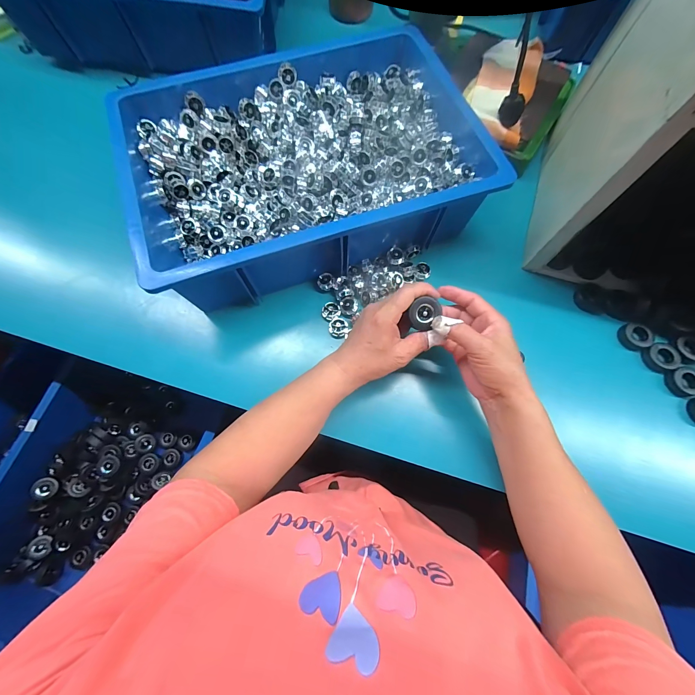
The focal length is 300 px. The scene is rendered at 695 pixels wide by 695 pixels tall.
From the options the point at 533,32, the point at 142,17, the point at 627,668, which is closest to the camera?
the point at 627,668

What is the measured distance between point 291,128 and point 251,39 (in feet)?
0.785

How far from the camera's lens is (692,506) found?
1.297 ft

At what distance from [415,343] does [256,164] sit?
36.3cm

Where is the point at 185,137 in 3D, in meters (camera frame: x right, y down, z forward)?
(-0.227, -0.294, 0.421)

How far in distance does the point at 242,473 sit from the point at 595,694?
31.2 centimetres

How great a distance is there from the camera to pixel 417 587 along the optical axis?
8.47 inches

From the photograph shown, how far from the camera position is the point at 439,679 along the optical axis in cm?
16.4

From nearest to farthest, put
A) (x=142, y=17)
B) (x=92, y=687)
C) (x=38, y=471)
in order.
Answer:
(x=92, y=687)
(x=142, y=17)
(x=38, y=471)

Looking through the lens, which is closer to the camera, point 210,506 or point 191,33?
point 210,506

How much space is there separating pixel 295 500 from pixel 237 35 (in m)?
0.729

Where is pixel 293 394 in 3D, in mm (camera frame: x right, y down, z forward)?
(-60, 53, 337)

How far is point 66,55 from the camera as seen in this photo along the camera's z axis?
57.3 centimetres

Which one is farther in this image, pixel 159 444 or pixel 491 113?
pixel 159 444

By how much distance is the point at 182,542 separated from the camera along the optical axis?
0.226m

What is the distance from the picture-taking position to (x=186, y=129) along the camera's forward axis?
42.4cm

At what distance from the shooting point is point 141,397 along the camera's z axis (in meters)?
0.637

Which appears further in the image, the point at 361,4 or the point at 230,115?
the point at 361,4

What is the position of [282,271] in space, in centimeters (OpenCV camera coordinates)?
(-8.9, -10.5, 41.5)

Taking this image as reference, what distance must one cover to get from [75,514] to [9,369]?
73.4cm

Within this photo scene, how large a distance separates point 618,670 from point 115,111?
0.761 metres

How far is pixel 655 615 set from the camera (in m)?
0.250

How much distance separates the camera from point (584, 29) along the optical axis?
1.884 ft
